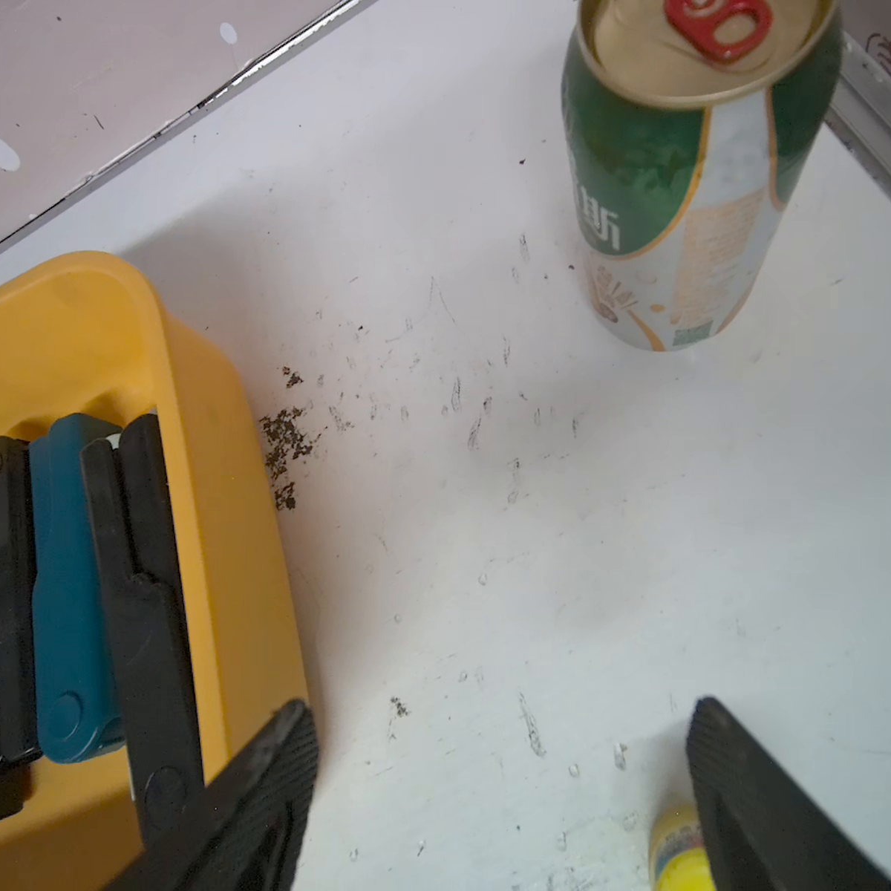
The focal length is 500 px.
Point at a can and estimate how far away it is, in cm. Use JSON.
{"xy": [696, 85], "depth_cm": 10.7}
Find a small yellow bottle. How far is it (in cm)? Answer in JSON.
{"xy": [676, 837], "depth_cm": 15.5}
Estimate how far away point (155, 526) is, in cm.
18.7
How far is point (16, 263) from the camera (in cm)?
32.0
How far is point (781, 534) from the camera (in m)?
0.186
